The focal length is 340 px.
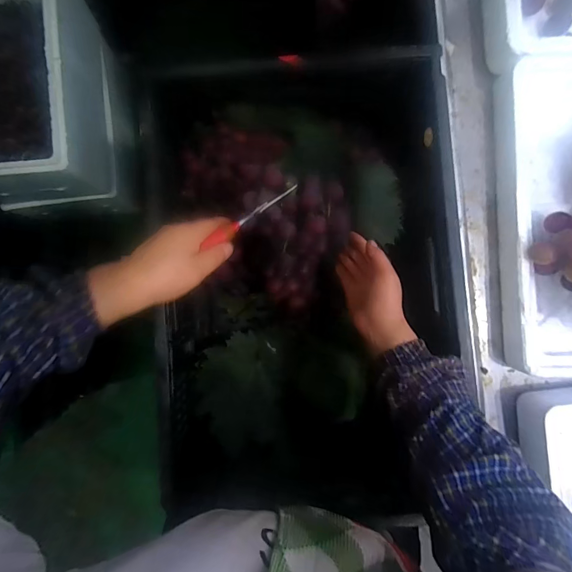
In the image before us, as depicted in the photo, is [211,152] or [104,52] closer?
[211,152]

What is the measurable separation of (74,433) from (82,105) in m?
1.050

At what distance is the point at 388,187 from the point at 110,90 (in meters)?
0.985

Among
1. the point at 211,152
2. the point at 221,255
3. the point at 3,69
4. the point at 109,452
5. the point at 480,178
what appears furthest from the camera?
the point at 109,452

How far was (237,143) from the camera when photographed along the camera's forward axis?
1.681 ft

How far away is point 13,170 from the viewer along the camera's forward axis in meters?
0.710

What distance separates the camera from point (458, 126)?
46.3cm

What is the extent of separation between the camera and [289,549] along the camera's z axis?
0.249 m

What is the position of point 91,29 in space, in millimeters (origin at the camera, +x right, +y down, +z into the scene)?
(-539, -713, 845)

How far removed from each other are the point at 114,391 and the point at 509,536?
4.122 ft

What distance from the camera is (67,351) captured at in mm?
258

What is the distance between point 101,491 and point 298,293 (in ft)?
4.216

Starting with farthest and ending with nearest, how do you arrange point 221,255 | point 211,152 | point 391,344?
point 211,152, point 391,344, point 221,255

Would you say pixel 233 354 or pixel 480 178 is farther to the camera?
pixel 233 354

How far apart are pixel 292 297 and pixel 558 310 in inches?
12.97

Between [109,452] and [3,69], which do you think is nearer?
[3,69]

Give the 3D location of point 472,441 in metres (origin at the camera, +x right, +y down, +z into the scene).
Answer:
(0.175, 0.144, 0.354)

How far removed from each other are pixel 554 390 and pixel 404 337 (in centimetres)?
21.3

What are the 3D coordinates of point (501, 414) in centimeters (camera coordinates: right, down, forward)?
(27.1, 15.9, 47.6)

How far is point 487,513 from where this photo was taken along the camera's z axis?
30.3 centimetres

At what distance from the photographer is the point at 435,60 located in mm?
433

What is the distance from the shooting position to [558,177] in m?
0.457

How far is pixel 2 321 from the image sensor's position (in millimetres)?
236
